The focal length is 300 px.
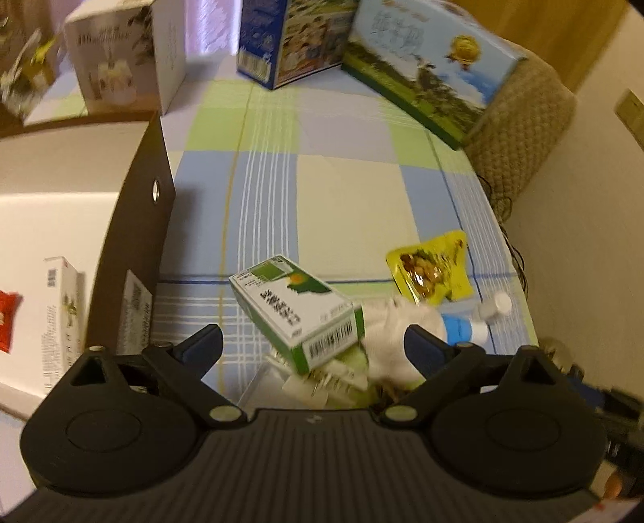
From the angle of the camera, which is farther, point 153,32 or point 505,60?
point 505,60

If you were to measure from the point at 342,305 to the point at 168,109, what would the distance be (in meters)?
0.368

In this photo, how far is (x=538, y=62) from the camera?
1.360 feet

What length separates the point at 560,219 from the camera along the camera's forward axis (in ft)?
2.036

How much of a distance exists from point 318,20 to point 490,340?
0.495m

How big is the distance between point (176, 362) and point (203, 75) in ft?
1.595

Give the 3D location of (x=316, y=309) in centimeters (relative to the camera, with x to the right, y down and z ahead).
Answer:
(0.1, 3.5, 18.9)

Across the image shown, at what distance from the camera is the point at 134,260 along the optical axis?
0.614 feet

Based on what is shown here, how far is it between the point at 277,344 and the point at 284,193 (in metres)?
0.185

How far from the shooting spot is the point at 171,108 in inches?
14.01

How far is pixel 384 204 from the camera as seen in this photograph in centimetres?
34.6

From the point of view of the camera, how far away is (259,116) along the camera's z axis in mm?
377

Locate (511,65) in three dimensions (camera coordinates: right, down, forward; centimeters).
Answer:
(26.5, -25.6, 27.8)

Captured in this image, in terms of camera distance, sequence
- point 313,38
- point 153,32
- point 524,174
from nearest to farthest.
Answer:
point 153,32
point 313,38
point 524,174

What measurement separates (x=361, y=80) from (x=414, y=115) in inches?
4.69

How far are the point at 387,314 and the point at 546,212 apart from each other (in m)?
0.775

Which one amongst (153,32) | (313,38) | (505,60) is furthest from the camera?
(313,38)

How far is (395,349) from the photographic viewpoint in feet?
0.746

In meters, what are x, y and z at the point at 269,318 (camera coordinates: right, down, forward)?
(-0.029, 0.041, 0.191)

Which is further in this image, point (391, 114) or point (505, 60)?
point (391, 114)

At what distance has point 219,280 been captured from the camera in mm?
265

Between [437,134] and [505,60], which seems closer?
[505,60]

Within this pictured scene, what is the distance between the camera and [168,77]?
321mm
